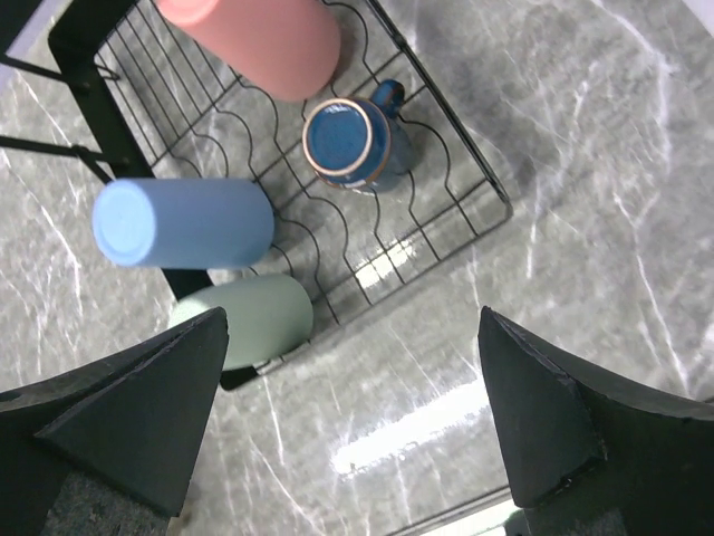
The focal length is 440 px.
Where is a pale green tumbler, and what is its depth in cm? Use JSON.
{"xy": [262, 313], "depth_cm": 34.1}
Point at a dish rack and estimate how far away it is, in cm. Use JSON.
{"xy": [78, 50], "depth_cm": 45.4}
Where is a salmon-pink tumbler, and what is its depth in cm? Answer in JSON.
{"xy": [262, 39], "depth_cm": 29.9}
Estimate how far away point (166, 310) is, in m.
0.50
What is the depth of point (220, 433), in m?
0.48
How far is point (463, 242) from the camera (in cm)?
36.8
